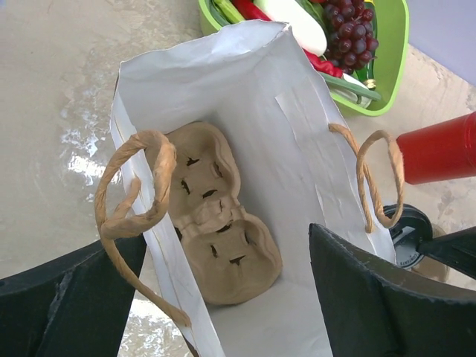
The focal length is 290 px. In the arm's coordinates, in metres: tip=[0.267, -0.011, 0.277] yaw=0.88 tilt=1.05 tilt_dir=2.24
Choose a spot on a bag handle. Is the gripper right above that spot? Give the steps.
Bag handle: pixel (377, 208)
Going straight down, the gripper lands at: (175, 229)
Offset right in the picture: about 0.104 m
Offset up in the picture: about 0.013 m
Picture right, in the arm's axes = (cos(yaw), sin(yaw)) = (cos(0.88), sin(0.88)) = (0.637, 0.771)
Picture up, in the arm's axes = (-sin(yaw), cos(yaw)) = (-0.771, 0.637)
Move = offset right * picture right + offset up * picture up = 0.104 * (0.637, 0.771) + 0.013 * (-0.771, 0.637) = (0.056, 0.088) m
Target = tip + move = (0.267, -0.011) + (0.056, 0.088) = (0.323, 0.077) m
Length of the move = sqrt(0.056^2 + 0.088^2) = 0.104 m
Lined up (within 0.02 m)? 0.104 >= 0.02, so no
